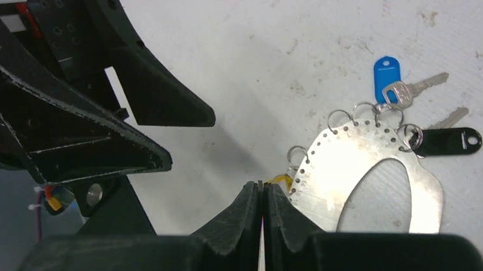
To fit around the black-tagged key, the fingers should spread 2.1 centimeters.
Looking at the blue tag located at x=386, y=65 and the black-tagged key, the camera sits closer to the black-tagged key.
